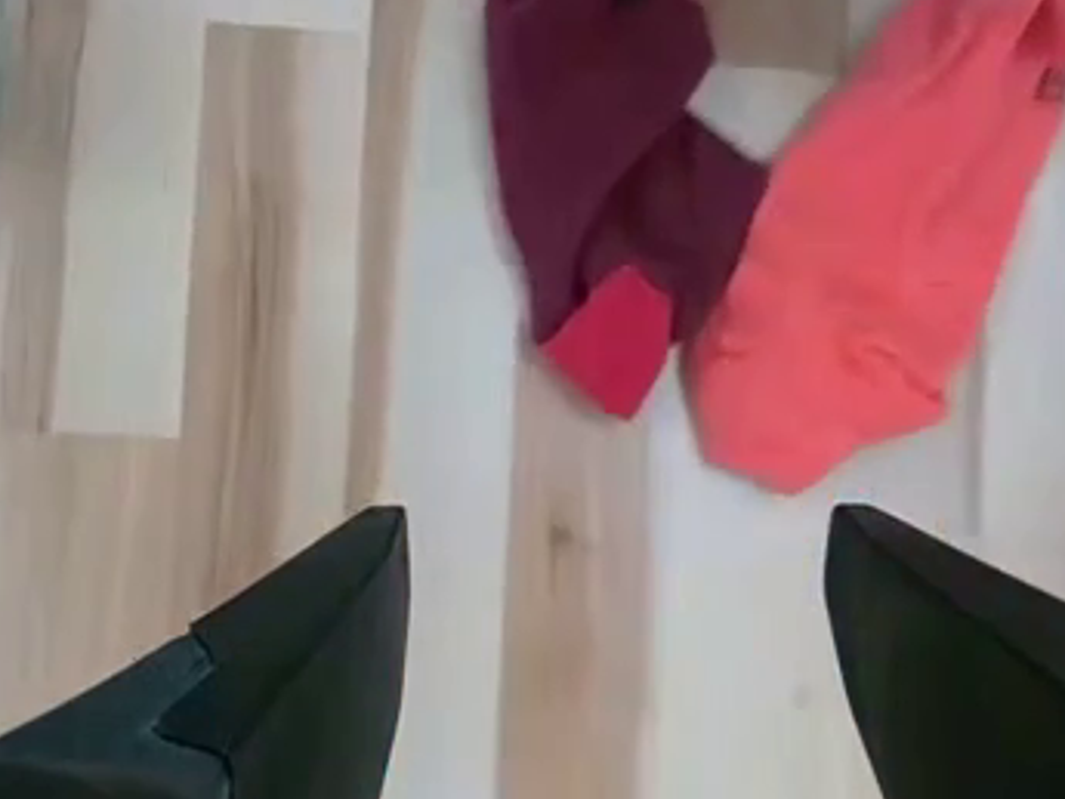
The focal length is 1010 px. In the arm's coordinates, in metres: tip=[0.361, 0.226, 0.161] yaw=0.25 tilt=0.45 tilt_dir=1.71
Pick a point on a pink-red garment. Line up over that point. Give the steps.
Pink-red garment: pixel (838, 334)
Spot straight below the gripper: (527, 503)
Gap right in the picture ~ 0.079 m
Gap up in the picture ~ 0.044 m
Picture right, in the arm's axes = (cos(yaw), sin(yaw)) = (cos(0.25), sin(0.25)) = (0.969, 0.247)
Picture up, in the arm's axes = (-sin(yaw), cos(yaw)) = (-0.247, 0.969)
Move = gap right * picture right + gap up * picture up = 0.079 * (0.969, 0.247) + 0.044 * (-0.247, 0.969) = (0.066, 0.062) m
Goal = tip + move = (0.361, 0.226) + (0.066, 0.062) = (0.427, 0.288) m
Length of the move = sqrt(0.066**2 + 0.062**2) = 0.091 m
Already lined up (within 0.02 m)? 0.091 >= 0.02, so no
